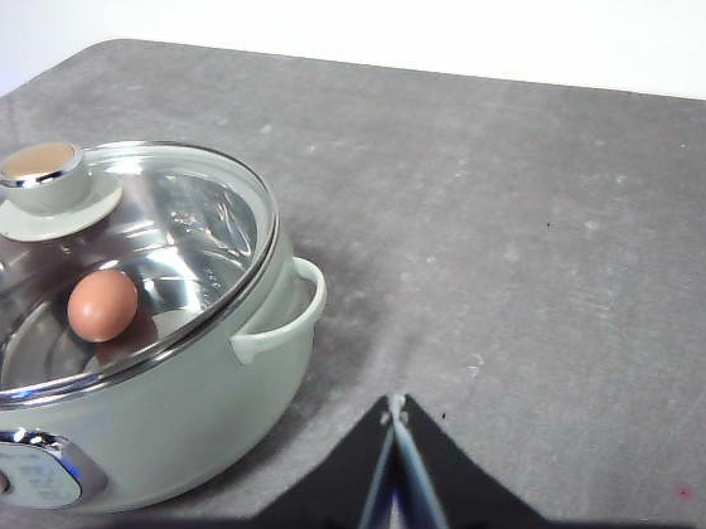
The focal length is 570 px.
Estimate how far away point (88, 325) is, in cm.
38.7
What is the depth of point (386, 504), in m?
0.113
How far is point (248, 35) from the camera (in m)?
0.861
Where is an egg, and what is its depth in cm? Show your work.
Location: (104, 306)
Endpoints: (75, 333), (129, 279)
Span in the image = sqrt((129 - 75)^2 + (333 - 279)^2) = 76 px
Real span: about 5.1 cm
Depth = focal length * real span / span in the image = 570 * 5.1 / 76 = 38.2 cm
